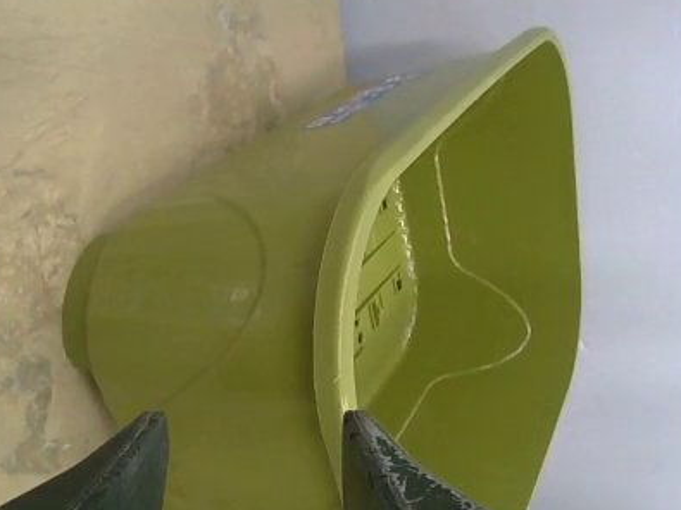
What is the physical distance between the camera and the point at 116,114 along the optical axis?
1.141 ft

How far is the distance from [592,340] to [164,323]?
16.52 inches

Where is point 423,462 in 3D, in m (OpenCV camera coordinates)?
(0.061, 0.155, 0.495)

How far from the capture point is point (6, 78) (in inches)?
11.46

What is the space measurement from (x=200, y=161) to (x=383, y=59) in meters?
0.25

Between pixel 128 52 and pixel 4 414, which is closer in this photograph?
pixel 4 414

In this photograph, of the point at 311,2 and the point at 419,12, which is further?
the point at 419,12

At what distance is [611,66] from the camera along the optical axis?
0.52 m

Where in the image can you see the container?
[249,290]

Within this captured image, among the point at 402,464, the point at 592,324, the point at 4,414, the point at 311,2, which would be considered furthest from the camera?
the point at 592,324

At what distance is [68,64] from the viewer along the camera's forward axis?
1.051ft

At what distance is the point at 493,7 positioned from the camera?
0.55m

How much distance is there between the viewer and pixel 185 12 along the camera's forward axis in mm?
395

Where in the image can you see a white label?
(356, 104)

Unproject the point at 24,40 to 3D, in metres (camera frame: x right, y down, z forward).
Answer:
(-0.143, -0.097, 0.300)

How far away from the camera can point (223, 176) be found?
1.059ft

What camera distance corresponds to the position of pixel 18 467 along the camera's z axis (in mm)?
292

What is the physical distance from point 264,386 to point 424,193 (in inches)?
15.27

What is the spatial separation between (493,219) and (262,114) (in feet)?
0.74
